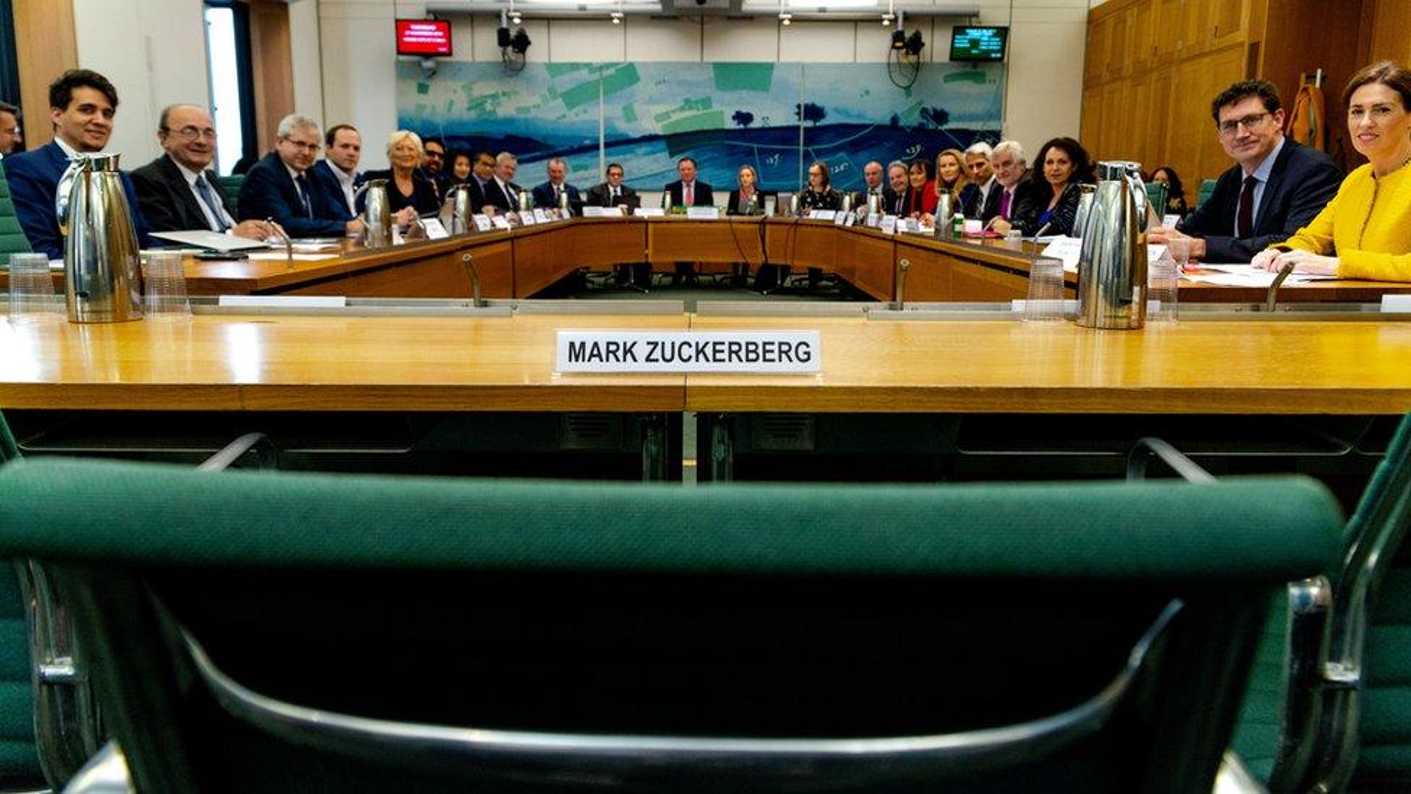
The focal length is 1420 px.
Of the two, the metal vacuum jug seen at 99,242 and the suit jacket seen at 1275,206, which is closest to the camera?
The metal vacuum jug is closest.
Give me the range from the camera to the man wearing glasses seen at 1255,181.
It's about 13.3 ft away.
The spot at pixel 132,308 or the spot at pixel 1311,613: which one is farther away from the camera?
The more distant is the spot at pixel 132,308.
Would the spot at pixel 459,593 be farther from the viewpoint than the spot at pixel 664,391? Reply YES or NO.
NO
